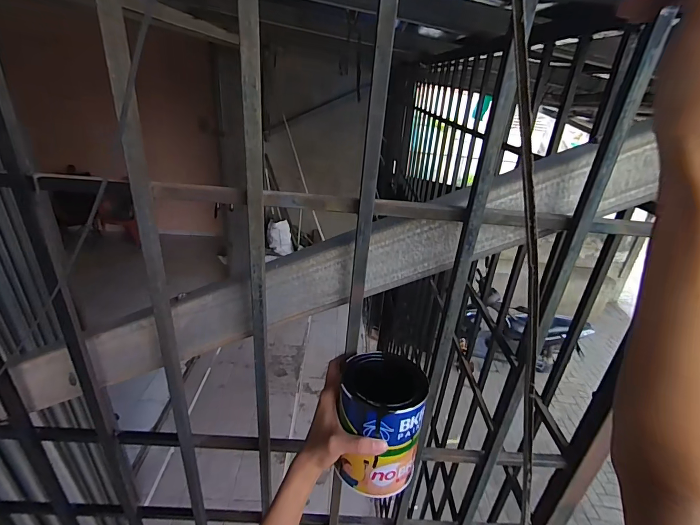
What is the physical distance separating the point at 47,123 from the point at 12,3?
39.5 centimetres

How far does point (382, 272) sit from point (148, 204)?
0.890 feet

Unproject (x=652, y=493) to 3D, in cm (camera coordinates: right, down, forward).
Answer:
(20.4, 15.6, 24.3)

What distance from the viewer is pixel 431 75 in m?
1.611

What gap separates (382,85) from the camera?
321mm

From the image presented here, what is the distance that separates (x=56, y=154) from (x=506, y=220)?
1791 mm

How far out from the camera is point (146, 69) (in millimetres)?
2069

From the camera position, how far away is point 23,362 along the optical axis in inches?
19.48

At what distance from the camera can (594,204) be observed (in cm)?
36.5

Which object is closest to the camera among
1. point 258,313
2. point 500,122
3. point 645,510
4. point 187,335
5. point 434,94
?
point 645,510

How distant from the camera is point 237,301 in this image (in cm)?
47.3

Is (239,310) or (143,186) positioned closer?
(143,186)

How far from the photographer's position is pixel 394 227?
428 mm

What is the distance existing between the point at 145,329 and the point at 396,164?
2.292 meters

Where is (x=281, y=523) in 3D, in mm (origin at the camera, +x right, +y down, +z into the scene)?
(-72, 275, 379)

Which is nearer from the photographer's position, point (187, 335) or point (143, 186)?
point (143, 186)

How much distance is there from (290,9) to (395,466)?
1581 mm

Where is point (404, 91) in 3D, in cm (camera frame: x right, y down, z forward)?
(35.5, -110.4, 232.7)

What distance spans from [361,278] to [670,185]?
0.896ft

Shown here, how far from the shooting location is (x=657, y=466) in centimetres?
24.2

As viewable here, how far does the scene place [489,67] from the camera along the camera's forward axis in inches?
39.03

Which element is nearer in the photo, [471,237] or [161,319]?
[471,237]

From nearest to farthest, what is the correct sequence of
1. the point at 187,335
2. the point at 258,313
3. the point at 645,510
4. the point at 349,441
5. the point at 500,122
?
the point at 645,510 → the point at 500,122 → the point at 349,441 → the point at 258,313 → the point at 187,335
